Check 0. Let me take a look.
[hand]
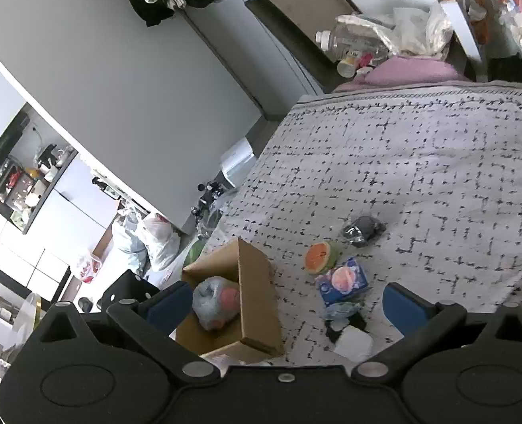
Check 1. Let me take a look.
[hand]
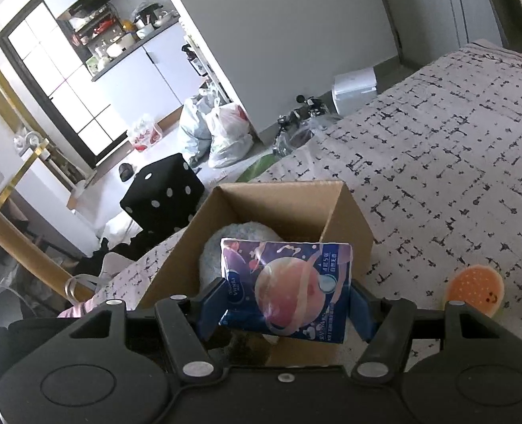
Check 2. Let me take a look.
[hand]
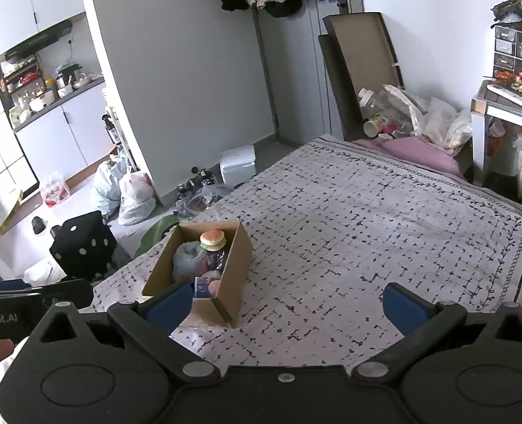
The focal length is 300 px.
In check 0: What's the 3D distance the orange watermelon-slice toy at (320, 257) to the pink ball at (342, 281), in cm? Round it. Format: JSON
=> {"answer_cm": 6}
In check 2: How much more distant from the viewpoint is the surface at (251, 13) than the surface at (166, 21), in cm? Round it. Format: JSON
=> {"answer_cm": 25}
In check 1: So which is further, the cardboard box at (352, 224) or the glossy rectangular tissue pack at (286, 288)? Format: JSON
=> {"answer": "cardboard box"}
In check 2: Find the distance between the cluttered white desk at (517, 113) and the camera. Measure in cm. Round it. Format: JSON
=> {"answer_cm": 45}
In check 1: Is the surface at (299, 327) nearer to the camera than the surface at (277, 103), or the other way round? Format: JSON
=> {"answer": "surface at (299, 327)"}
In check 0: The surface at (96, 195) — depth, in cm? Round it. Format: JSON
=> {"answer_cm": 232}
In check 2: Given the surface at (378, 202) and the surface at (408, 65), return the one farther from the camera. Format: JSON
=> {"answer": "surface at (408, 65)"}
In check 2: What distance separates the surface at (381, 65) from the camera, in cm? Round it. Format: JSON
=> {"answer_cm": 102}
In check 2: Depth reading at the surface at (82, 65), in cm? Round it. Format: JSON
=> {"answer_cm": 221}
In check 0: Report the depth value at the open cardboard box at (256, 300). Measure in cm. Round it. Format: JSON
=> {"answer_cm": 43}
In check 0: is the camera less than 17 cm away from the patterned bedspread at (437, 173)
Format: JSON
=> {"answer": false}
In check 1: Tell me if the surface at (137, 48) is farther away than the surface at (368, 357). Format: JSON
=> {"answer": true}
